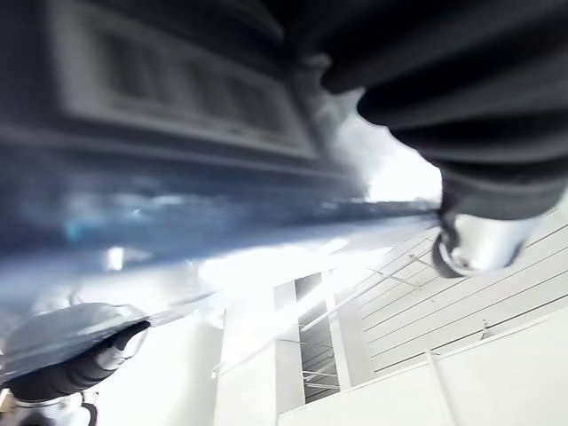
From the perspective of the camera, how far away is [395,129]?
6.8 centimetres

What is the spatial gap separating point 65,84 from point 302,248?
0.237 ft

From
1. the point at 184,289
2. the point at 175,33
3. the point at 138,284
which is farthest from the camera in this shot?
the point at 184,289

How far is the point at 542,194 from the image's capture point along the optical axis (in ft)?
0.21

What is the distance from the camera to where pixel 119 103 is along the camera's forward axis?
4.8cm

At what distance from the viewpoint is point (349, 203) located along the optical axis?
8.8 cm

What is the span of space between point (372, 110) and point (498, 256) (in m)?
0.09

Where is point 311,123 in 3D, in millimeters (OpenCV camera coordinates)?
(5, -28, 77)

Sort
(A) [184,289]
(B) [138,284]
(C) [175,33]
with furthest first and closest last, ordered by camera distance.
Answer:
(A) [184,289]
(B) [138,284]
(C) [175,33]

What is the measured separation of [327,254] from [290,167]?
56 mm

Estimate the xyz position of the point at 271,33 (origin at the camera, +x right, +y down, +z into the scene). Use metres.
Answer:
(-0.004, -0.038, 0.055)

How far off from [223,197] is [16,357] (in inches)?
6.47

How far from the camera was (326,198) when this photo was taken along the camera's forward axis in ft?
0.27

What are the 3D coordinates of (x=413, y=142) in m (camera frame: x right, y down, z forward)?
(0.030, -0.019, 0.067)

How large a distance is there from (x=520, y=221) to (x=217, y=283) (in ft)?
0.35

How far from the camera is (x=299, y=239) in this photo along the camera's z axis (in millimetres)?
86

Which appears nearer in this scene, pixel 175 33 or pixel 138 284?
pixel 175 33

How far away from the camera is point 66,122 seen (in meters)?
0.04

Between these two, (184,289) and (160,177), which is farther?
(184,289)

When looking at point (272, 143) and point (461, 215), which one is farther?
point (461, 215)

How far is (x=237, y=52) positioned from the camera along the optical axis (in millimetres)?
56

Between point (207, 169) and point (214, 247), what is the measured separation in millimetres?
21

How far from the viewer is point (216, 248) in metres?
0.07
